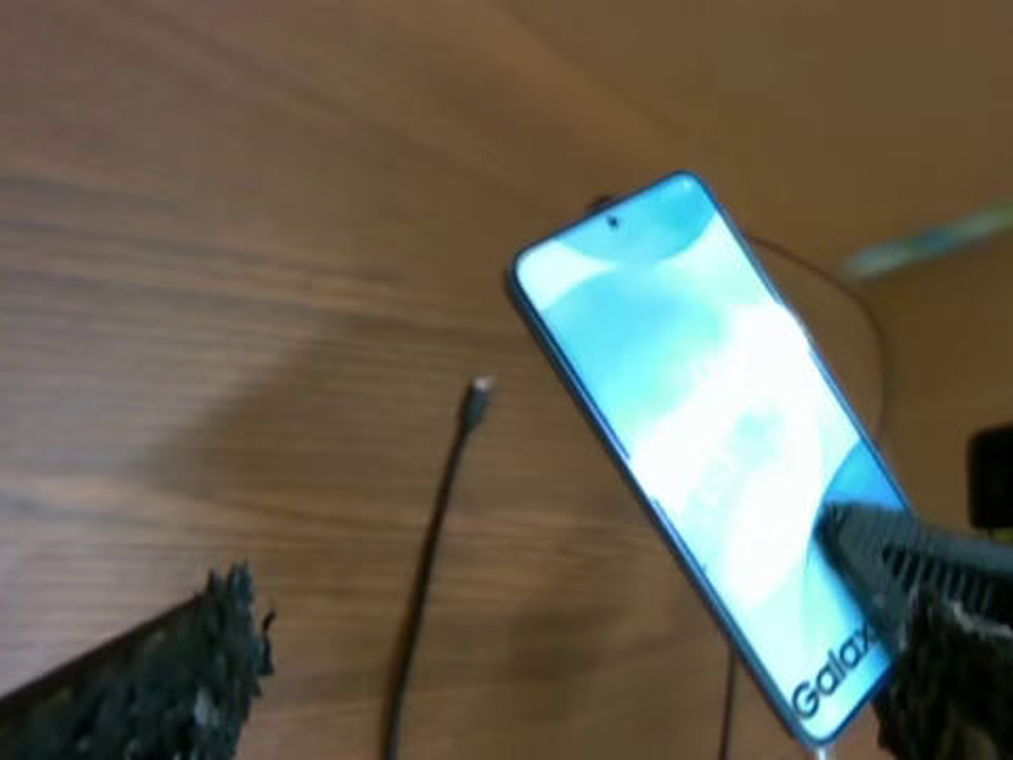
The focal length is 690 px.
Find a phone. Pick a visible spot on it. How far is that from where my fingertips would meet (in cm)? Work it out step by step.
Where the fingertips would meet: pixel (577, 624), depth ≈ 9.5 cm
Phone: pixel (674, 338), depth ≈ 19.5 cm
Ahead = object depth - fingertip depth = 19.5 - 9.5 = 10.0 cm
Right of the fingertips ≈ 2.6 cm
Down from the fingertips ≈ -4.6 cm
Total distance = √(ahead² + right² + down²) = √(10.0² + 2.6² + (-4.6)²) = 11.3 cm
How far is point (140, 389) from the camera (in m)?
0.261
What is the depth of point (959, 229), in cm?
88.5
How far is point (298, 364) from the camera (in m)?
0.313
